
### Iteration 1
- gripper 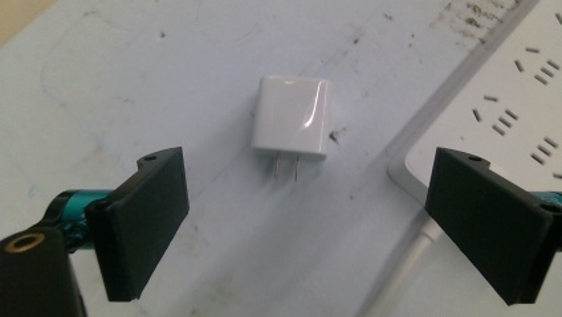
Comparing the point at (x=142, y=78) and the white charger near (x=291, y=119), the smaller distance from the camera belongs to the white charger near (x=291, y=119).

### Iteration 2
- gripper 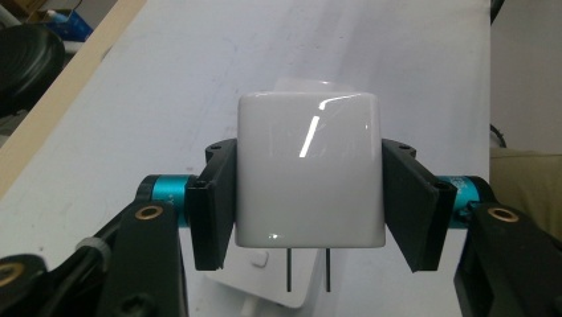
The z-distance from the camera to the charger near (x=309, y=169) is 0.097 metres.

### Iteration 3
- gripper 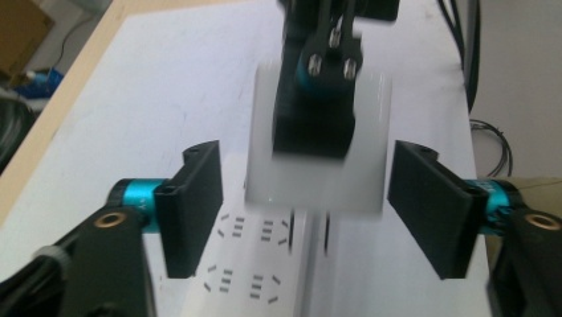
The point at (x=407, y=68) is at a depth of 0.315 metres.
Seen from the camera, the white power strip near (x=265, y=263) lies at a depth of 0.222 metres.

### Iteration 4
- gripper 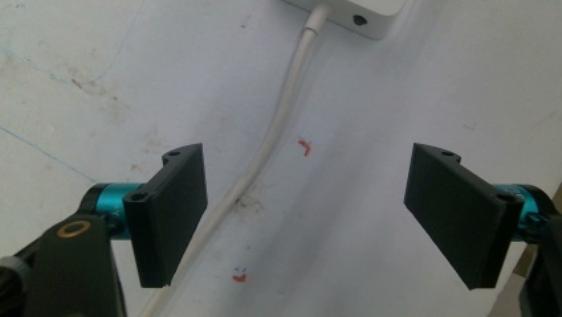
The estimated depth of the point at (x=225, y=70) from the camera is 0.195 metres.
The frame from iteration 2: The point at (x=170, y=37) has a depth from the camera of 0.442 metres.
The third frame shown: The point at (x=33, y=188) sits 0.365 metres from the camera.
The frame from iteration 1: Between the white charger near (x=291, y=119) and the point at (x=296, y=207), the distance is 0.058 metres.
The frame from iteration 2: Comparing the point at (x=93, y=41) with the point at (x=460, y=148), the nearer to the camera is the point at (x=460, y=148).
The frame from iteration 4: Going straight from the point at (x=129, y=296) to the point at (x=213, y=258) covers 0.065 metres.
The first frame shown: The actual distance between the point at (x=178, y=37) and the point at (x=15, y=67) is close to 0.129 metres.
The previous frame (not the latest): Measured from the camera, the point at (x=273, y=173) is 0.124 metres away.
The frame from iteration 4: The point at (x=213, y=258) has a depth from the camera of 0.189 metres.
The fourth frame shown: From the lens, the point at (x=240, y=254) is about 0.187 metres away.
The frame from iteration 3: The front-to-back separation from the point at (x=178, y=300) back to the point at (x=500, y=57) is 0.683 metres.
